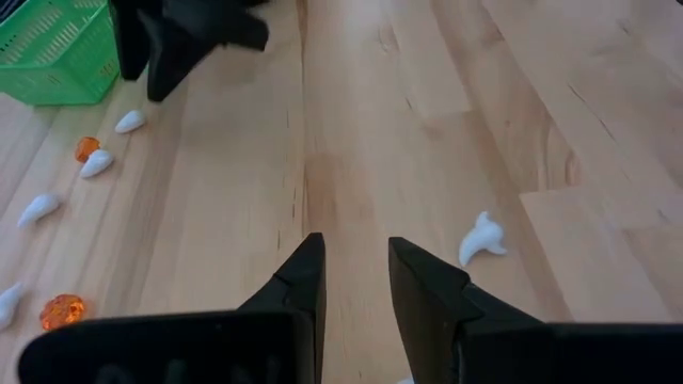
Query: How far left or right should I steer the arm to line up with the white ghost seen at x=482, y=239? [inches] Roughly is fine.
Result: Right 3 inches
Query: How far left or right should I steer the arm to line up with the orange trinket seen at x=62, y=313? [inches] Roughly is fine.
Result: Left 7 inches
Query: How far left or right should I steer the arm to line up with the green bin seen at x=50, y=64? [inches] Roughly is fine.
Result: Left 10 inches
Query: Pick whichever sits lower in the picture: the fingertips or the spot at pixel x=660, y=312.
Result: The spot at pixel x=660, y=312
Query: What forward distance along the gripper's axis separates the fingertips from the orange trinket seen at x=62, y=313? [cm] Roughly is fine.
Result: 8 centimetres
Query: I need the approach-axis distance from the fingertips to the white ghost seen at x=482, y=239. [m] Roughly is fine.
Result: 0.08 metres
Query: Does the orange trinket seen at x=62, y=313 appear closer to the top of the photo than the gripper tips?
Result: No
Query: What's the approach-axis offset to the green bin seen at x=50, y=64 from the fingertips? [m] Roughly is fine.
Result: 0.22 metres
